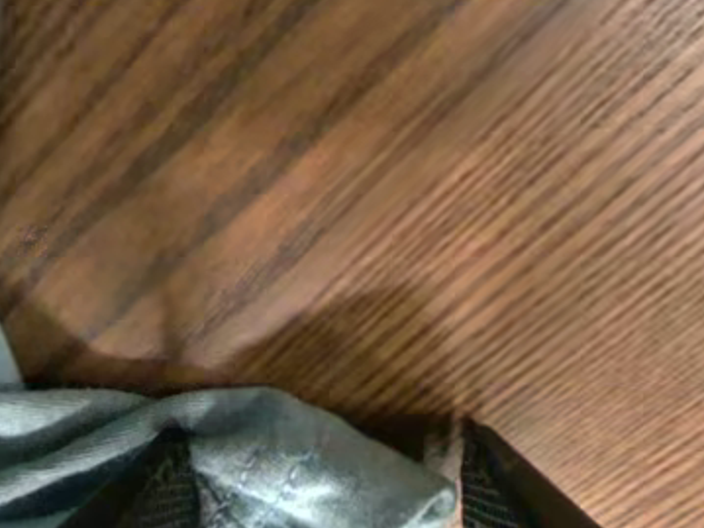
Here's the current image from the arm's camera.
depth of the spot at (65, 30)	0.07 metres
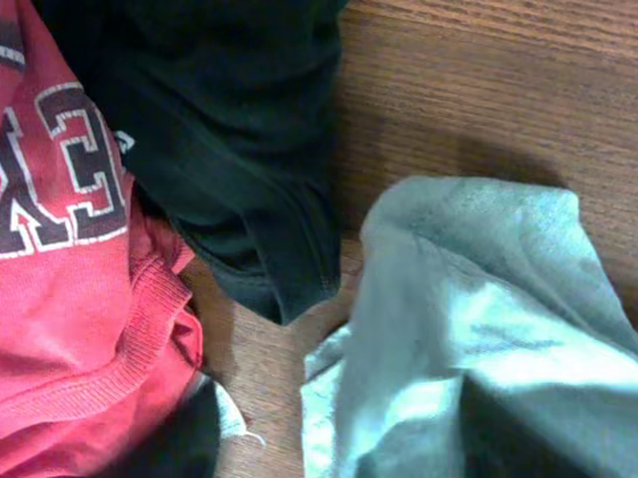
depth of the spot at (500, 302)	0.12 metres
